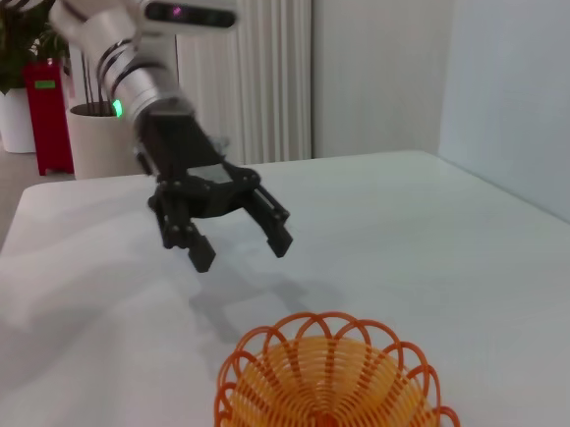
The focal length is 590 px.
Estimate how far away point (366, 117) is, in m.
1.261
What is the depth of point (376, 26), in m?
1.163
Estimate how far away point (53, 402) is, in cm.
39.5
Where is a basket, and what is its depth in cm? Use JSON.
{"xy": [334, 379], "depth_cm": 38.4}
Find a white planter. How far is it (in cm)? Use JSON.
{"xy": [99, 136], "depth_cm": 238.7}
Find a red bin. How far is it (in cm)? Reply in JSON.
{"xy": [52, 118], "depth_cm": 282.3}
